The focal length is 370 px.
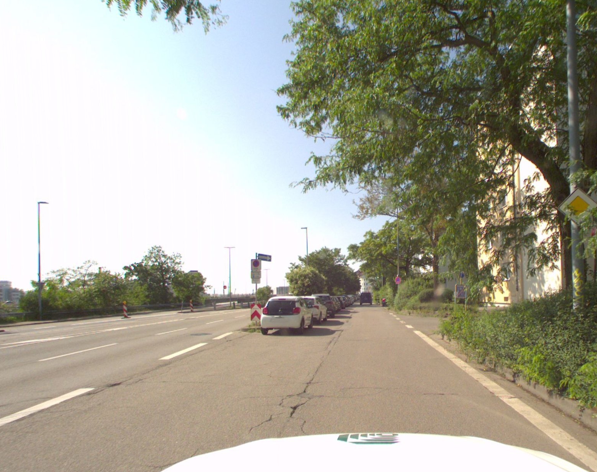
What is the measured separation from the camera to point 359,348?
10024 mm

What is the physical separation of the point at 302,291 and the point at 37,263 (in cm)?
2284

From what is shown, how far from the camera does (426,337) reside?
39.2 ft

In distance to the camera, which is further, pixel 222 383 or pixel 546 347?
pixel 222 383

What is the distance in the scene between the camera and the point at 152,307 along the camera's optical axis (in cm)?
5774

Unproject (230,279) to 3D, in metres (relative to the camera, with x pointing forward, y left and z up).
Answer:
(66.71, 11.12, -7.64)

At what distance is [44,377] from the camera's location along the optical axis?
8032mm

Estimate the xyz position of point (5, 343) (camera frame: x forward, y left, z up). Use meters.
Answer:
(15.00, 10.30, -3.93)

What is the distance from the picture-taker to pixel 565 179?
2.80 meters

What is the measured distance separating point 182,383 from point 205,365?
5.59 feet

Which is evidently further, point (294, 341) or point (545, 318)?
point (294, 341)

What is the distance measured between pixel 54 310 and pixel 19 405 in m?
37.3

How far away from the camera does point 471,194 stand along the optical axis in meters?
7.63

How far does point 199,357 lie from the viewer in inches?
377

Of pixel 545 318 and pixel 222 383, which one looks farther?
pixel 222 383

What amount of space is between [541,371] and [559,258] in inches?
720

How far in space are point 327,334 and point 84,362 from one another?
7.70 meters

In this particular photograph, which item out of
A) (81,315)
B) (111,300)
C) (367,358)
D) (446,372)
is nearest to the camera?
(446,372)

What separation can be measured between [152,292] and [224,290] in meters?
11.5

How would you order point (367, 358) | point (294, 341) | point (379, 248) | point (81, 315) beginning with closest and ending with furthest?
1. point (367, 358)
2. point (294, 341)
3. point (379, 248)
4. point (81, 315)

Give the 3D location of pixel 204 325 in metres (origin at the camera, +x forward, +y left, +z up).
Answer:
(20.49, 4.84, -4.78)

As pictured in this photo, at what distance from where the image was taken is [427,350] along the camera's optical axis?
919cm

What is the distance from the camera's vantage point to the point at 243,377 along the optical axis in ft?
22.9
